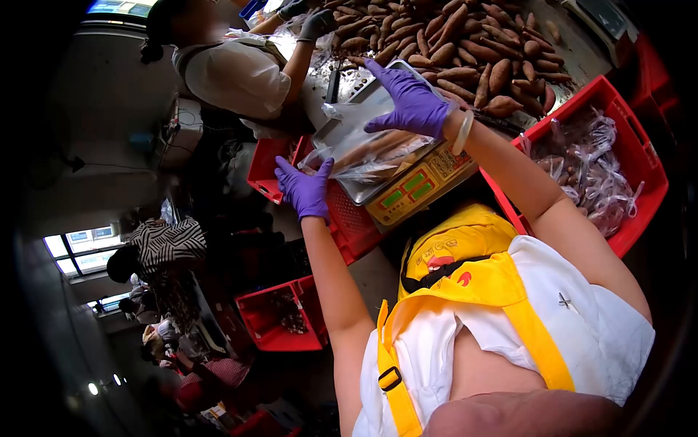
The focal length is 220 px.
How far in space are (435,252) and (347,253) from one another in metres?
0.593

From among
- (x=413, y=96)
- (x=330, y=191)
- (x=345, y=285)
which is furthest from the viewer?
(x=330, y=191)

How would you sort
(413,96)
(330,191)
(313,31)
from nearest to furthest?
(413,96)
(313,31)
(330,191)

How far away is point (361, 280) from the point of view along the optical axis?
1.677 m

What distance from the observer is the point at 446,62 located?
0.493 m

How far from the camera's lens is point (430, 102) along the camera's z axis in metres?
0.261

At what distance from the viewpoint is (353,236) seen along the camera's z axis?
94.7 cm

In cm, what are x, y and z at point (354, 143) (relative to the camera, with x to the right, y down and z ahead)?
(-1.6, -18.4, 52.8)

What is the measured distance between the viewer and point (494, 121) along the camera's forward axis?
1.604 feet

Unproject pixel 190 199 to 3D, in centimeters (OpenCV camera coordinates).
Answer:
(-146.3, -16.6, 149.6)

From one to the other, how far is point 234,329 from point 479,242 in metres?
1.667

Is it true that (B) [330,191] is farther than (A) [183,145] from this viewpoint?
No

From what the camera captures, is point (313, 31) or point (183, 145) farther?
point (183, 145)

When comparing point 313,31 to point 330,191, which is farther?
point 330,191

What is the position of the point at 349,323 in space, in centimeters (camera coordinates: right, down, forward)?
(-2.0, 17.6, 34.6)

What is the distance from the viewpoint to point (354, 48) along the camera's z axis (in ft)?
2.047

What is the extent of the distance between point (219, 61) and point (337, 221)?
2.575 ft

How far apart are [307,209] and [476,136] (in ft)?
0.980

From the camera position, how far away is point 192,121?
1300mm

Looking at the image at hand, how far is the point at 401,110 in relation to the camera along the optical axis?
0.282 m

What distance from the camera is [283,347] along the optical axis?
4.962ft

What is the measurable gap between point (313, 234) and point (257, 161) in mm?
1475

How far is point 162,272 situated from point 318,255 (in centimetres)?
121.8
